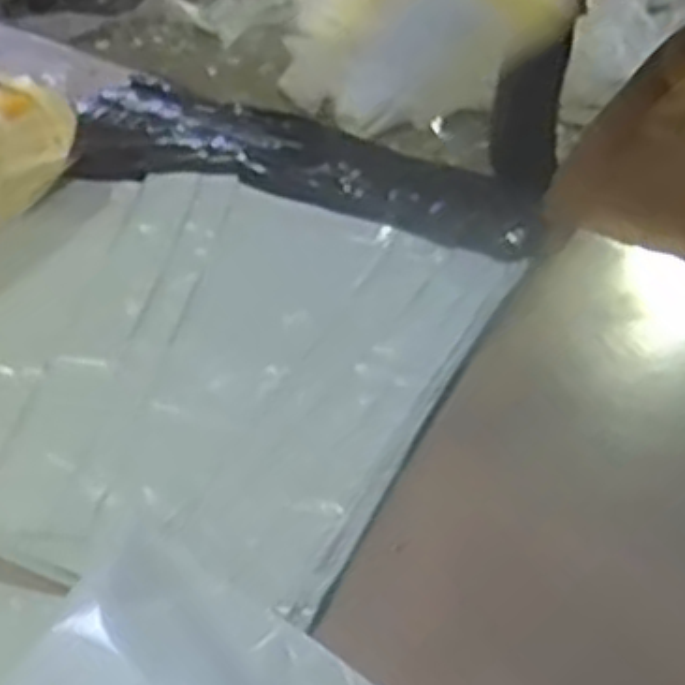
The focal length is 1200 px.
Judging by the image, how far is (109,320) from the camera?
0.98m

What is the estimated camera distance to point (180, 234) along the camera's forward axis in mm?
1018

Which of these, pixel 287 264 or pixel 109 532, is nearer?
pixel 109 532

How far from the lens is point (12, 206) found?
1.03 metres

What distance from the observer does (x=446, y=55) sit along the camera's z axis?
37.66 inches

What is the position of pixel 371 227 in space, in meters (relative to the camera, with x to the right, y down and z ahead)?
(0.024, -0.096, 0.994)

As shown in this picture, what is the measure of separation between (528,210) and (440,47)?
0.514 feet

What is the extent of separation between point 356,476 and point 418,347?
0.485 ft

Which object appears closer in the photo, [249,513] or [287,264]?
[249,513]

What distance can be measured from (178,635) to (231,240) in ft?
1.49

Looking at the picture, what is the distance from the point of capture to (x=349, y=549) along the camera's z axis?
2.597 feet

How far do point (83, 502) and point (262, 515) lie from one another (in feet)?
0.41

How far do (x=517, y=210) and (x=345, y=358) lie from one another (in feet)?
0.65

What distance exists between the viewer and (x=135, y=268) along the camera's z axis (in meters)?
0.98

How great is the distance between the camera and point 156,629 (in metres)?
0.62

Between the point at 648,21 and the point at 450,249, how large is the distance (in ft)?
6.14

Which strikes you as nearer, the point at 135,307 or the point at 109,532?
the point at 109,532

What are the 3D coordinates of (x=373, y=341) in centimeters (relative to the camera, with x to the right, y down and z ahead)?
(2.5, -0.1, 96.2)

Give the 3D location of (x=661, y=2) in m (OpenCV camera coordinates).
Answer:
(0.689, -0.734, 2.570)

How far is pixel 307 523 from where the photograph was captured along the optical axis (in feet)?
2.63

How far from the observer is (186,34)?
283.8 cm
